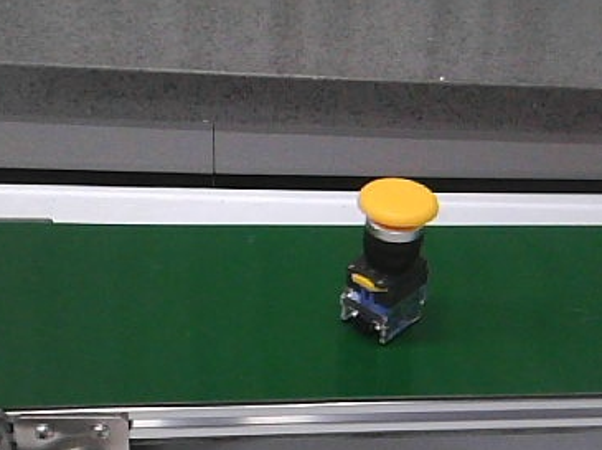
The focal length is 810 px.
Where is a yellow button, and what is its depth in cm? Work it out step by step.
Location: (404, 205)
Endpoints: (358, 203), (437, 203)
Size in pixels = 437 - 358 = 79 px
Actual size ~ 3.7 cm
Depth = focal length * actual size / size in pixels = 810 * 3.7 / 79 = 37.9 cm
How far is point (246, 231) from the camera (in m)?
0.48
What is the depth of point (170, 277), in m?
0.44
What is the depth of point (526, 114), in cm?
62.5
